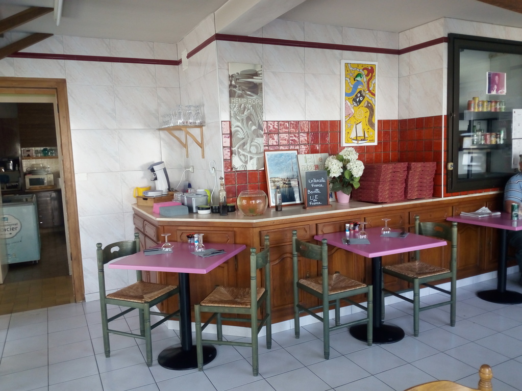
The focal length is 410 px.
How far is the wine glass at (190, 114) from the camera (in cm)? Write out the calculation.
Edge pixels: (189, 105), (190, 125)
Physical size ~ 19.1 cm
Size in the image = sqrt((190 - 189)**2 + (125 - 105)**2) = 20 px
Depth = focal length * physical size / size in the image = 410 * 19.1 / 20 = 391.6 cm
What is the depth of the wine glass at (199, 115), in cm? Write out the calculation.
Edge pixels: (198, 105), (199, 125)
Physical size ~ 20.0 cm
Size in the image = sqrt((199 - 198)**2 + (125 - 105)**2) = 20 px
Depth = focal length * physical size / size in the image = 410 * 20.0 / 20 = 410.0 cm
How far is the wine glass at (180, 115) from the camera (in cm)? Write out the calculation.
Edge pixels: (179, 105), (181, 125)
Physical size ~ 18.8 cm
Size in the image = sqrt((181 - 179)**2 + (125 - 105)**2) = 20 px
Depth = focal length * physical size / size in the image = 410 * 18.8 / 20 = 385.4 cm
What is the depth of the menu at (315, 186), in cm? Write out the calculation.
Edge pixels: (317, 170), (317, 207)
Physical size ~ 31.3 cm
Size in the image = 207 - 170 = 37 px
Depth = focal length * physical size / size in the image = 410 * 31.3 / 37 = 346.8 cm
